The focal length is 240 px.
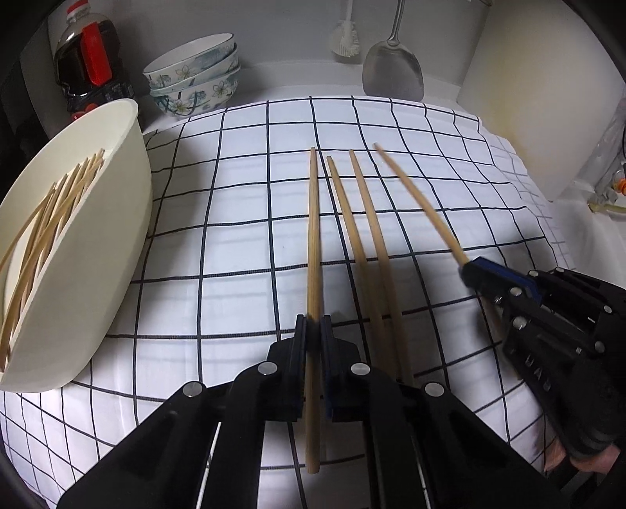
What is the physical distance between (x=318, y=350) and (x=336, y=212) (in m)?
0.097

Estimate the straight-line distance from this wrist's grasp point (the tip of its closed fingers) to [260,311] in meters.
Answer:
0.031

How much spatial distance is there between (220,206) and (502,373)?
24.1cm

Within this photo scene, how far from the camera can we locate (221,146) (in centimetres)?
19.8

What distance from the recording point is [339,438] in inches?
3.94

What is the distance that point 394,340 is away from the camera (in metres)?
0.127

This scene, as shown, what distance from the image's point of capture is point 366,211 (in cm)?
17.0

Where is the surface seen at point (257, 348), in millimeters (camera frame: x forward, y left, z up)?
(123, 30, -47)

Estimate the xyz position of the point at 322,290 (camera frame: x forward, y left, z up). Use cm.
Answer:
(14.1, -0.6, -1.7)

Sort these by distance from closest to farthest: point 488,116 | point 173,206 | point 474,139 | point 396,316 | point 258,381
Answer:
point 258,381 → point 396,316 → point 173,206 → point 474,139 → point 488,116

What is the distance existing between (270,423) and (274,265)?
93 millimetres

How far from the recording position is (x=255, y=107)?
211 mm

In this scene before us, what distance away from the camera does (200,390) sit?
6.3 cm

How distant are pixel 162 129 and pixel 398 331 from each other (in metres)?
0.310

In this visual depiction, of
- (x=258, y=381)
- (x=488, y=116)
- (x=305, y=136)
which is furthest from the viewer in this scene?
(x=488, y=116)

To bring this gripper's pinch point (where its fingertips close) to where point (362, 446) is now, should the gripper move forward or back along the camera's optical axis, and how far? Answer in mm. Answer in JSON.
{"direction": "back", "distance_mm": 33}

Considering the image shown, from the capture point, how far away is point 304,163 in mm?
195

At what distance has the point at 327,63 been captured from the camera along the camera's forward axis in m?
0.273

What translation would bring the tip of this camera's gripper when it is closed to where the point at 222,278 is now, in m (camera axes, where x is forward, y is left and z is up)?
(0.011, 0.056, 0.024)

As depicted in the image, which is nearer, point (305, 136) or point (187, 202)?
point (187, 202)

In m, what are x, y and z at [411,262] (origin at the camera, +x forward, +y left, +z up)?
(0.153, -0.067, 0.000)

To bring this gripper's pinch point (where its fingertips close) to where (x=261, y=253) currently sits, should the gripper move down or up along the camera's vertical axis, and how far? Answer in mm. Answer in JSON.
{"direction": "up", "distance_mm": 40}

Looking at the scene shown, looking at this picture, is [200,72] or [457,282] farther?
[200,72]

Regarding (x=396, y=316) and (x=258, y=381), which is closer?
(x=258, y=381)

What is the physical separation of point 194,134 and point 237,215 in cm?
12.3

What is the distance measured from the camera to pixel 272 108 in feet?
0.695

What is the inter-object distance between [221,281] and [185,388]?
3.34 inches
